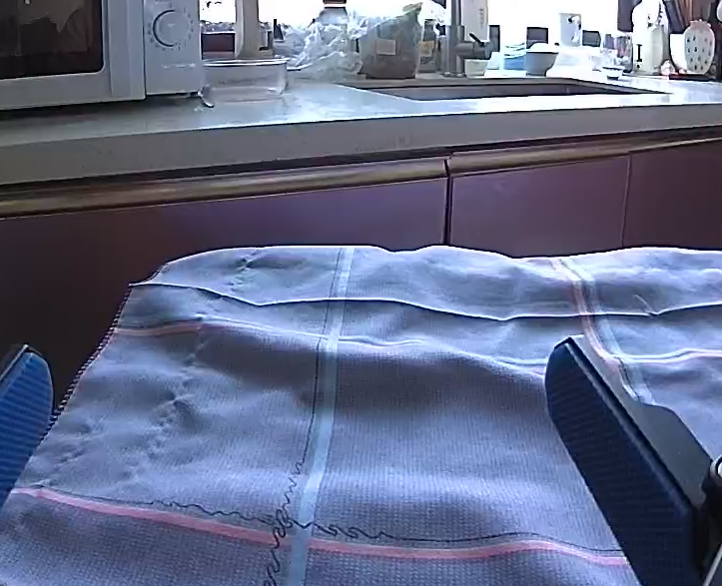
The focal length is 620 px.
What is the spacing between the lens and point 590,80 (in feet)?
4.196

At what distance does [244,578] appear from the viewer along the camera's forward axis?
199mm

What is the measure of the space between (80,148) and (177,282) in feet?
0.752

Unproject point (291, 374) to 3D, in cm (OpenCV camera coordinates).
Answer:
(-3.5, 4.3, 31.3)

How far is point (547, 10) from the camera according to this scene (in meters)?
1.352

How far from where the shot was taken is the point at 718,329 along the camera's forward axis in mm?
365

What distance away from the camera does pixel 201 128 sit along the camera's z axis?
1.947 ft

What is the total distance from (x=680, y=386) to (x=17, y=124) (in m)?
0.709

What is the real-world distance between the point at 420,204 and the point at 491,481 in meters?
0.510

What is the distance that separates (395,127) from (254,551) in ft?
1.804

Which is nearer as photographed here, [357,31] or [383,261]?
[383,261]

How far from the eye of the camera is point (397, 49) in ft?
3.706

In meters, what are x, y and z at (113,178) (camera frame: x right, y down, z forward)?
(-0.247, -0.110, 0.571)

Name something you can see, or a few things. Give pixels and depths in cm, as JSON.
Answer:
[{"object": "checked cloth", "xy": [390, 426], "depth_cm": 28.9}]

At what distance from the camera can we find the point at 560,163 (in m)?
0.798

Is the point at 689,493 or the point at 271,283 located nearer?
the point at 689,493

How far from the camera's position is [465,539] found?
217 mm

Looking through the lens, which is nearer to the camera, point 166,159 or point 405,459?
point 405,459
